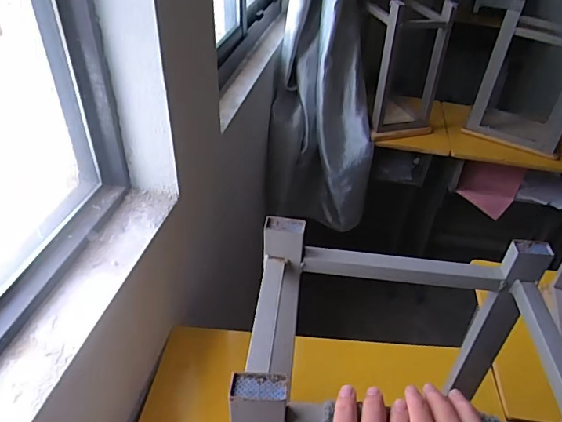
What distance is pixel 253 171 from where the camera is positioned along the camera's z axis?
148.8cm

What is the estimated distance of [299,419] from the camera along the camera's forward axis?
0.341 metres

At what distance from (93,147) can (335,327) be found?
1.157 m

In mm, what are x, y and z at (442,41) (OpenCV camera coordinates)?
(499, -520, 1339)

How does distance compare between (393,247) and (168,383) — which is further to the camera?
(393,247)

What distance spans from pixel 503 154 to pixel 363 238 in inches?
29.86

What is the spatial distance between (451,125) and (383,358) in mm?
1090

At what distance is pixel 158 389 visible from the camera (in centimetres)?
73.2

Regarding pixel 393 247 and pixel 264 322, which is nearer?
pixel 264 322

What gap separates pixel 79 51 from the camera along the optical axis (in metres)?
0.634

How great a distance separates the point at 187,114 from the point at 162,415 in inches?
20.21

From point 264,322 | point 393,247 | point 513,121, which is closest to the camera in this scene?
point 264,322

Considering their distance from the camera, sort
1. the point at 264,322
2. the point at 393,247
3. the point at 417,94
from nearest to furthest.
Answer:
the point at 264,322 < the point at 417,94 < the point at 393,247

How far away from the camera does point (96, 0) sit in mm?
608

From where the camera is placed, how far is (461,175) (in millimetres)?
1536

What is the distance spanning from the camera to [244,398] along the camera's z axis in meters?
0.314

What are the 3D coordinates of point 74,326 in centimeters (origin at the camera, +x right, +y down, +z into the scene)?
(-24.6, 14.1, 57.7)

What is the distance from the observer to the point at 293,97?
1442 mm

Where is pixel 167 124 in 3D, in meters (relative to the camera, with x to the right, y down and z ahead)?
(-0.168, -0.130, 0.704)

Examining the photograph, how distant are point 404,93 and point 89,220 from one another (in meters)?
1.143

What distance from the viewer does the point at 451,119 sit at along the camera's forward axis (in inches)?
63.38

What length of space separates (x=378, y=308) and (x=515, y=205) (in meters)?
0.638

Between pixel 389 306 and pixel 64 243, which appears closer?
pixel 64 243
